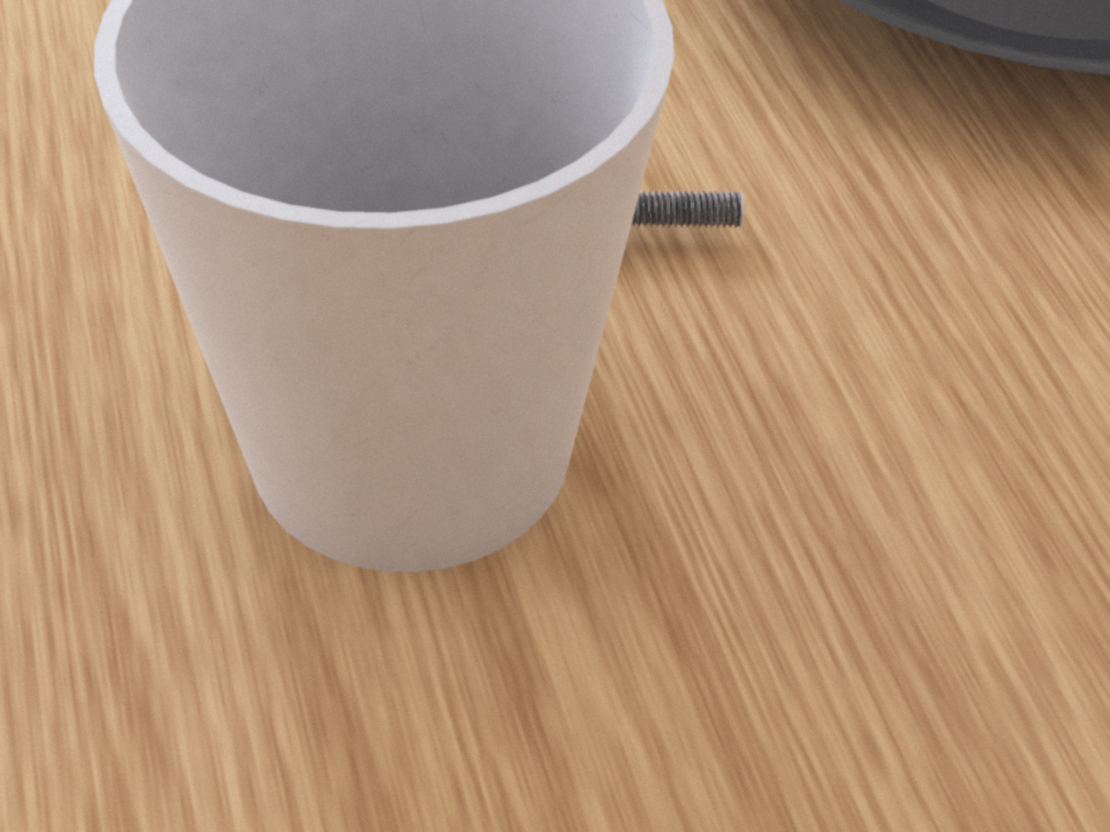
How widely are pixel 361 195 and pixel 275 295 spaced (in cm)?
7.9

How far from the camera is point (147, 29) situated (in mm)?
270

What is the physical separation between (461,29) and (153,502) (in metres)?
0.102

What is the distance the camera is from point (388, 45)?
1.000ft

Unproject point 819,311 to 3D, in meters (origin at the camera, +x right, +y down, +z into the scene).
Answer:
(0.054, -0.022, 0.356)

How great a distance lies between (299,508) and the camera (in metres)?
0.301

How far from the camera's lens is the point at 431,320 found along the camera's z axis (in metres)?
0.249

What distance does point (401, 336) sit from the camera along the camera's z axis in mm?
251

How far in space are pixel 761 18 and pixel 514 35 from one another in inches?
5.60

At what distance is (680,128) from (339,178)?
0.343 feet

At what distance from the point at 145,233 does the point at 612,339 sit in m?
0.103

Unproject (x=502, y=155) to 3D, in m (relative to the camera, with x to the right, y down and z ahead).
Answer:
(-0.009, -0.047, 0.314)

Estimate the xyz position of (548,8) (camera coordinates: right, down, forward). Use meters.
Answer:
(-0.001, -0.068, 0.291)

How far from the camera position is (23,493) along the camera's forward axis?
320 mm

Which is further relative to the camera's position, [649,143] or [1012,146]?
[1012,146]

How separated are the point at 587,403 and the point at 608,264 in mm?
72

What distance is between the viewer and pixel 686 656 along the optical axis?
299mm

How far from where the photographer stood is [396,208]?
0.326m

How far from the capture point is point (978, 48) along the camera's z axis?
0.378 meters

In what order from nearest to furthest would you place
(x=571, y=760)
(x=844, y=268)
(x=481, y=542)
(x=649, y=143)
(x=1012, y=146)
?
(x=649, y=143) < (x=571, y=760) < (x=481, y=542) < (x=844, y=268) < (x=1012, y=146)

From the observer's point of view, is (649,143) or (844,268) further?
(844,268)

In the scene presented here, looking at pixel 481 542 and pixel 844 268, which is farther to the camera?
pixel 844 268

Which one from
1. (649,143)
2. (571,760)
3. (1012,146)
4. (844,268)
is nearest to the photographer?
(649,143)
